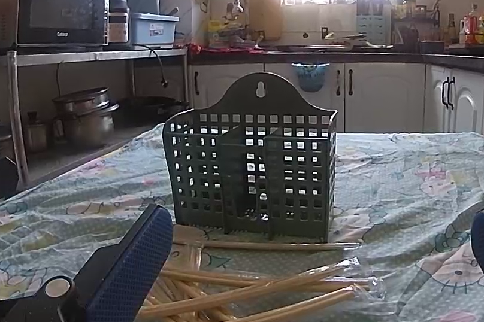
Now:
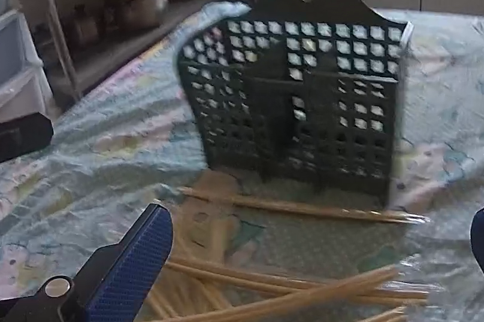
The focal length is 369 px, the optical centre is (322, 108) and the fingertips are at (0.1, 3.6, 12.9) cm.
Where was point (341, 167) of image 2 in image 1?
[288, 217]
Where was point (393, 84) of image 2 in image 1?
[326, 157]
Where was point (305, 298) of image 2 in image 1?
[270, 287]
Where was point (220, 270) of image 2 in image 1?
[200, 273]
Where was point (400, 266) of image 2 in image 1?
[344, 264]
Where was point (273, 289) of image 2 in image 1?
[243, 283]
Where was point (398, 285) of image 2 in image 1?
[344, 278]
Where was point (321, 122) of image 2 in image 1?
[272, 188]
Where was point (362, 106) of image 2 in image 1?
[303, 176]
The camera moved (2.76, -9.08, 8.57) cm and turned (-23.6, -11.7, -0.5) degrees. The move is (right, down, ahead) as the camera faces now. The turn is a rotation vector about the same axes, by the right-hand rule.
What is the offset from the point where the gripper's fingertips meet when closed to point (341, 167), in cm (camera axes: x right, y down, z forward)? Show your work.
Match in image 1: (288, 217)
Lens distortion: small
Without the rotation = (288, 217) rotated by (23.6, 11.7, 0.5) degrees = (364, 61)
Disparity in y = 61 − 167 = -106 px
Pixels from centre = 61 − 108 = -47 px
Depth = (focal length × move down − pixels from centre × move ahead) / disparity = (369 × (-9.08) − (-47) × 8.57) / (-106) = (-3350.52 − (-402.79)) / (-106) = -2947.73 / (-106) = 27.8 cm
Right of the camera = (x − centre x) × depth / focal length = (341 − 322) × 27.8 / 369 = 1.4 cm
Down from the camera = (y − centre y) × depth / focal length = (167 − 108) × 27.8 / 369 = 4.4 cm
From the fingertips = (right, down, depth) − fingertips = (1.4, 4.4, 27.8) − (0.1, 3.6, 12.9) = (1.3, 0.8, 14.9) cm
Between the fingers? no
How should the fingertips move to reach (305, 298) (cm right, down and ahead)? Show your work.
Match in image 1: (270, 287)
Lens distortion: large, but it mostly cancels out here
Without the rotation = (270, 287) rotated by (23.6, 11.7, 0.5) degrees = (347, 122)
Disparity in y = 122 − 298 = -176 px
Pixels from centre = 122 − 108 = 14 px
Depth = (focal length × move down − pixels from centre × move ahead) / disparity = (369 × (-9.08) − 14 × 8.57) / (-176) = (-3350.52 − 119.98) / (-176) = -3470.5 / (-176) = 19.7 cm
Right of the camera ≈ -1.0 cm
Down from the camera ≈ 11.2 cm
From the fingertips = (right, down, depth) − fingertips = (-1.0, 11.2, 19.7) − (0.1, 3.6, 12.9) = (-1.1, 7.6, 6.8) cm
Between the fingers? no
